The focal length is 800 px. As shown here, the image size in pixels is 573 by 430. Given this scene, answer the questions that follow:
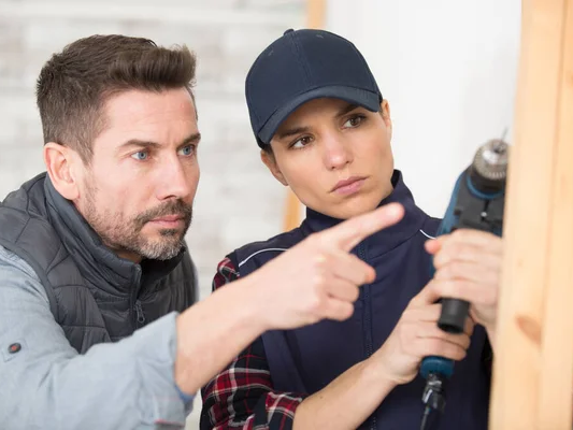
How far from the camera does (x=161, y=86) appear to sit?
1.48 m

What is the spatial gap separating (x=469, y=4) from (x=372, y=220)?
87 centimetres

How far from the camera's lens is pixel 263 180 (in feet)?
8.66

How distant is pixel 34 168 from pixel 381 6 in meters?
1.26

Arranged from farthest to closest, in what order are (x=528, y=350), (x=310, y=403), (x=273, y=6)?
(x=273, y=6), (x=310, y=403), (x=528, y=350)

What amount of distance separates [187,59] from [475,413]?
0.83 meters

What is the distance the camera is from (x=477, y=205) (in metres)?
0.96

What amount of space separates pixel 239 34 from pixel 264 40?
0.29 feet

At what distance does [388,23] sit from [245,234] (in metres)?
0.92

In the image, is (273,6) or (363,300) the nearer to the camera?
(363,300)

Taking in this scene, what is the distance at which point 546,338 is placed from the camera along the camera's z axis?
0.76 meters

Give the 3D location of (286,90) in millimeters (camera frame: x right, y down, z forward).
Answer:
(0, -190, 1225)

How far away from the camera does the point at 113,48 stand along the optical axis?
150 centimetres

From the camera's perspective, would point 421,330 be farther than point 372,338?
No

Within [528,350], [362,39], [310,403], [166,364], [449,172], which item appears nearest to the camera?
[528,350]

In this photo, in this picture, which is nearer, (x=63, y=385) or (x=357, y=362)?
(x=63, y=385)

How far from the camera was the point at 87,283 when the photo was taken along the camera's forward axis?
144cm

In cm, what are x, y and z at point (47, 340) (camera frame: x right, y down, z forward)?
(-34, 18, 112)

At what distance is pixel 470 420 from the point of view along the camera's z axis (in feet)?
3.80

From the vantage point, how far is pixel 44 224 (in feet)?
4.62

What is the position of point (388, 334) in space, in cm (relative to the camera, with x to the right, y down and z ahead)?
(16, 18, 123)

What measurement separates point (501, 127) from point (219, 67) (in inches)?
52.5

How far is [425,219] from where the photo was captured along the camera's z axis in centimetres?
131
